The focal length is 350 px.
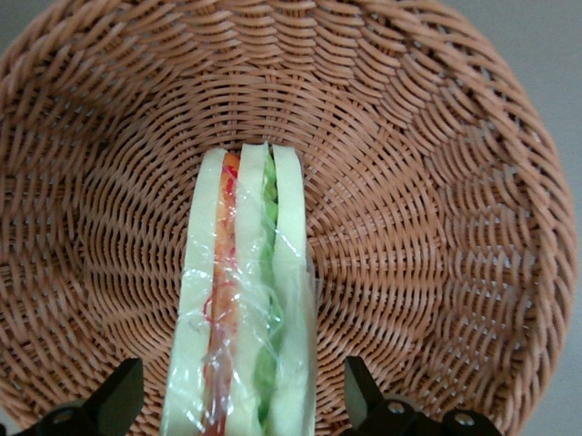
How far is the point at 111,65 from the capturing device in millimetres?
168

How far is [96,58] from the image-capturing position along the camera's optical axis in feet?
0.531

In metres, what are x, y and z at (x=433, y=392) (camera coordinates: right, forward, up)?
(0.076, 0.192, -0.093)

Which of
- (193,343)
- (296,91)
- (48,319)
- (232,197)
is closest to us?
(193,343)

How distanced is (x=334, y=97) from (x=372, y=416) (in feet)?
0.475

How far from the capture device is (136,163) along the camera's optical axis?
0.197 meters

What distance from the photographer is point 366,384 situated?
12.1cm

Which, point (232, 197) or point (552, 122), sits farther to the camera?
point (552, 122)

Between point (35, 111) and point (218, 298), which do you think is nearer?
point (218, 298)

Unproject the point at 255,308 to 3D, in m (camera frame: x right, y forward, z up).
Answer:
(-0.013, 0.127, -0.031)

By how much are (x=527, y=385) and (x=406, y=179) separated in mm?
109

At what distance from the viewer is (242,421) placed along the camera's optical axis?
0.108 metres

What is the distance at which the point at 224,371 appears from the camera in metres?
0.115

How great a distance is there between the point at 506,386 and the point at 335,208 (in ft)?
0.383

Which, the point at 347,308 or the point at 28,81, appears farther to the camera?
the point at 347,308

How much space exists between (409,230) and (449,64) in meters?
0.085

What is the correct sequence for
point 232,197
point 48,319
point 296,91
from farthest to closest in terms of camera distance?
point 48,319 → point 296,91 → point 232,197

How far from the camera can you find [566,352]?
8.46 inches

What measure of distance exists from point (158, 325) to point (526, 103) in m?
0.220

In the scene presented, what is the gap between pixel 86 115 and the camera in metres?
0.184

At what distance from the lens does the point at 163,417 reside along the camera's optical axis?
11.1 centimetres

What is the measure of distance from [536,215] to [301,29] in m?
0.128

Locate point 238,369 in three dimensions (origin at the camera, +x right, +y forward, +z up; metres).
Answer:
(-0.018, 0.115, -0.048)
